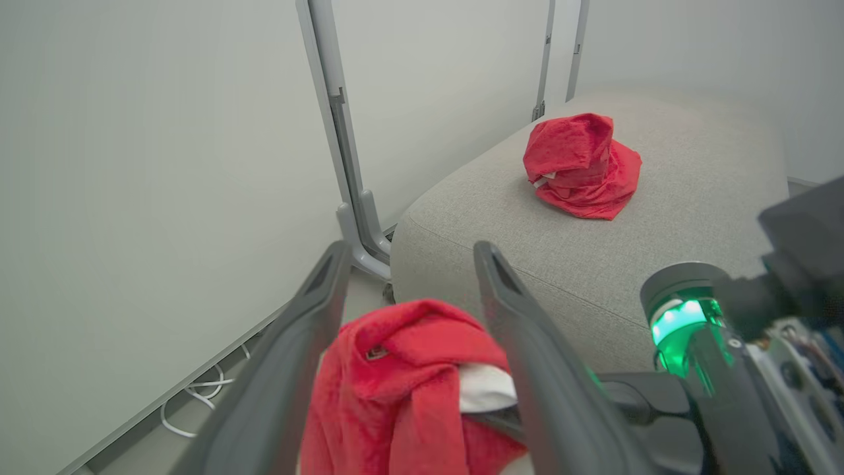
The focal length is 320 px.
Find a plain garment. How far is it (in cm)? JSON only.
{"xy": [579, 164], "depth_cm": 42.3}
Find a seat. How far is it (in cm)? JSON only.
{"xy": [692, 218], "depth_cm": 44.4}
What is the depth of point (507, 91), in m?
1.25
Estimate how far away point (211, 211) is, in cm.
57.6
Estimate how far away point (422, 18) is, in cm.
80.0
